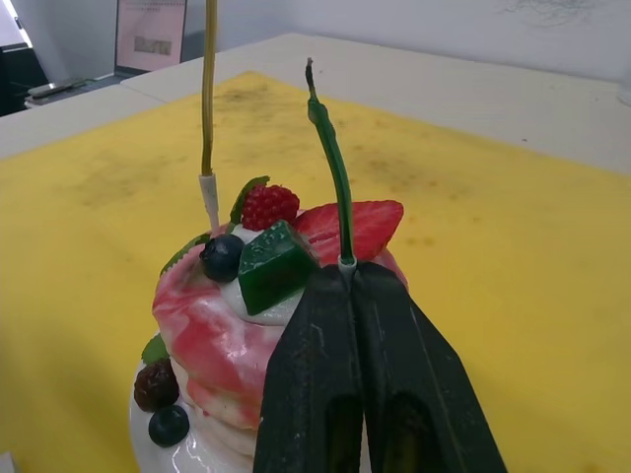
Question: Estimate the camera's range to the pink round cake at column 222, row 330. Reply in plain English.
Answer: From where the picture was taken, the pink round cake at column 222, row 330 is about 4.3 inches away.

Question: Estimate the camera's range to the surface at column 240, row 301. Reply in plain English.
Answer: From where the picture was taken, the surface at column 240, row 301 is about 4.4 inches away.

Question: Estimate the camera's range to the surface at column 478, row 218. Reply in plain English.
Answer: From where the picture was taken, the surface at column 478, row 218 is about 10.0 inches away.

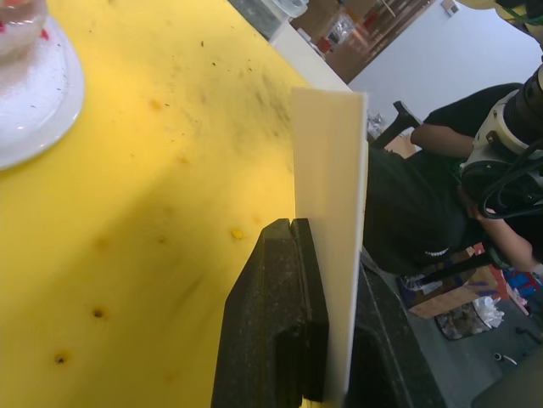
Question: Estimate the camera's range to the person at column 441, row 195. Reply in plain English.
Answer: From where the picture was taken, the person at column 441, row 195 is about 36.8 inches away.

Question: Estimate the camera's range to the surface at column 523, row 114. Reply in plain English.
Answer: From where the picture was taken, the surface at column 523, row 114 is about 10.9 inches away.

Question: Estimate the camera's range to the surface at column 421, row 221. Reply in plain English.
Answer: From where the picture was taken, the surface at column 421, row 221 is about 36.1 inches away.

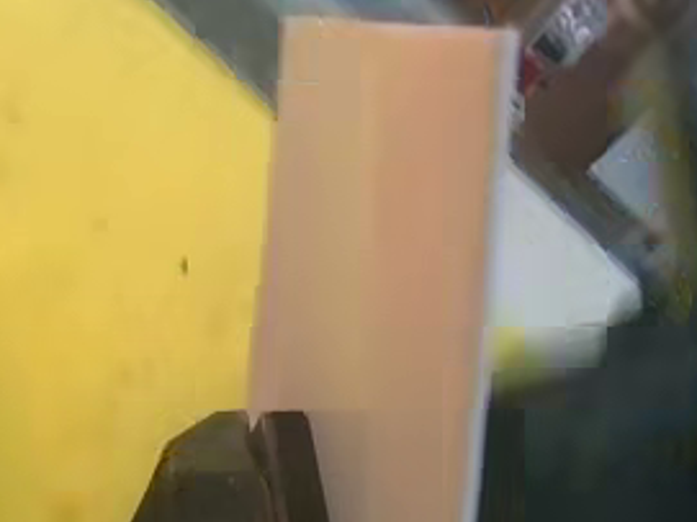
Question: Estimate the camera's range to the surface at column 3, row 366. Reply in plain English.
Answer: From where the picture was taken, the surface at column 3, row 366 is about 8.1 inches away.

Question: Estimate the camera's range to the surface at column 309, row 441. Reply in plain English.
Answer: From where the picture was taken, the surface at column 309, row 441 is about 3.0 inches away.

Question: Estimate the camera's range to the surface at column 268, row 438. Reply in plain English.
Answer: From where the picture was taken, the surface at column 268, row 438 is about 3.1 inches away.

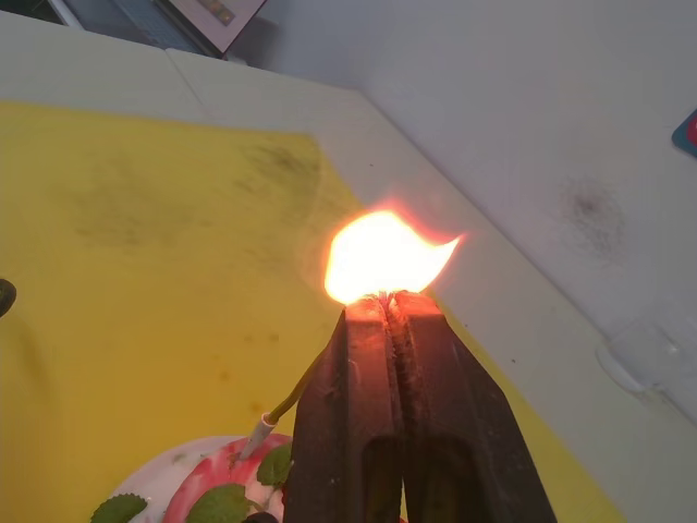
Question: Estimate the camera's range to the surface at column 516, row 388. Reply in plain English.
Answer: From where the picture was taken, the surface at column 516, row 388 is about 15.6 inches away.

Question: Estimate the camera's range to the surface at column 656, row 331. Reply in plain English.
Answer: From where the picture was taken, the surface at column 656, row 331 is about 19.6 inches away.

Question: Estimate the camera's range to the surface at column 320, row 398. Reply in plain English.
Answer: From where the picture was taken, the surface at column 320, row 398 is about 2.6 inches away.

